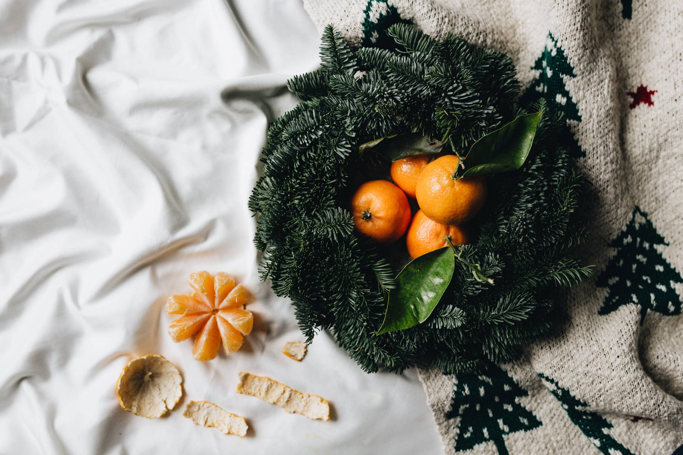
gripper opening for the whole orange fruit at x=449, y=192: 5.4 cm
the orange fruit cluster at x=432, y=201 z-depth: 43.4 cm
the evergreen wreath at x=364, y=267 breadth: 26.9 cm
breadth of the glossy green leaf at x=418, y=290: 3.9 cm
